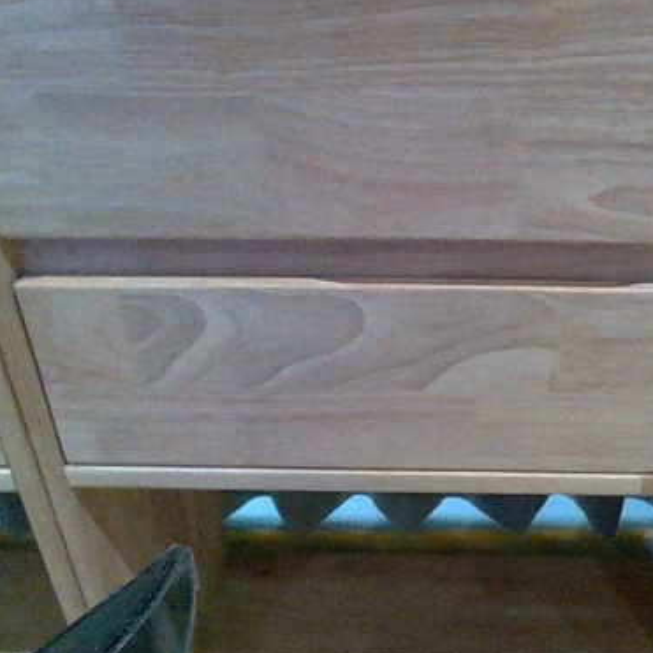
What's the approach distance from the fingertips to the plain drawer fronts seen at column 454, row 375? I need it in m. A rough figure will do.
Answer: 0.32 m
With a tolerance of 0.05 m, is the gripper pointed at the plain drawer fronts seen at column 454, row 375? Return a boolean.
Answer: False
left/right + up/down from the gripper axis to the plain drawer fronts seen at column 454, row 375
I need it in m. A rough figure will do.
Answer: 0.01 m to the right, then 0.13 m down
